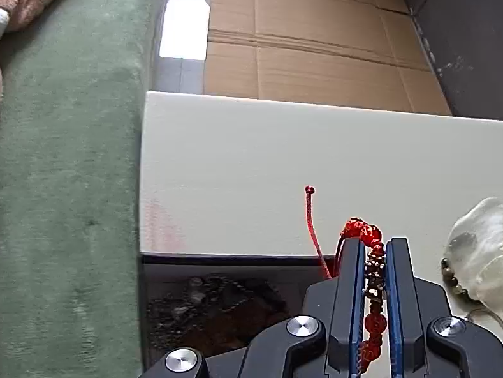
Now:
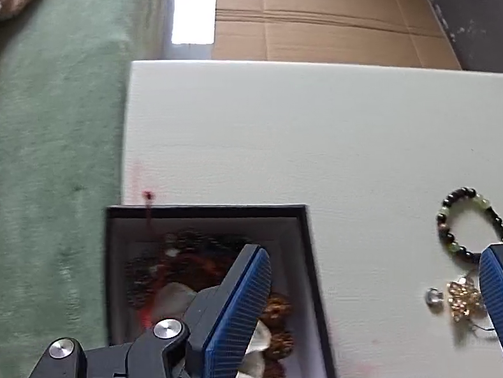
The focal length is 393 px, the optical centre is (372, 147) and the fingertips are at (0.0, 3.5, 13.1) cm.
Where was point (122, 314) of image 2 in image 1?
[147, 354]
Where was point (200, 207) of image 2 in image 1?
[229, 256]
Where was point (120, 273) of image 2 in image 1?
[144, 313]
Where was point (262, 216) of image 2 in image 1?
[287, 265]
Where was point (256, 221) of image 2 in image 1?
[281, 269]
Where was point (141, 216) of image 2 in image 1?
[172, 262]
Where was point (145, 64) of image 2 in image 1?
[157, 95]
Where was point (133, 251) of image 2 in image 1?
[154, 292]
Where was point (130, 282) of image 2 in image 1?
[152, 323]
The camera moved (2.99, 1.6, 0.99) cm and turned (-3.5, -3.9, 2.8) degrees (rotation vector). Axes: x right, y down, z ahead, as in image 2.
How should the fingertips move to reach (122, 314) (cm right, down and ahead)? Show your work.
Match in image 1: (147, 354)
Lens distortion: too large to triangulate
Estimated depth ≈ 14.4 cm
Right of the camera ≈ -11.6 cm
Down from the camera ≈ 7.8 cm
Offset = (right, down, depth) - fingertips = (-11.6, 7.8, 14.4) - (0.0, 3.5, 13.1) = (-11.6, 4.3, 1.3) cm
Between the fingers? no
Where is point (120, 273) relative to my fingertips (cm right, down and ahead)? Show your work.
Match in image 1: (144, 313)
Lens distortion: too large to triangulate
Estimated depth ≈ 15.2 cm
Right of the camera ≈ -12.0 cm
Down from the camera ≈ 6.0 cm
Offset = (right, down, depth) - fingertips = (-12.0, 6.0, 15.2) - (0.0, 3.5, 13.1) = (-12.0, 2.5, 2.1) cm
Between the fingers? no
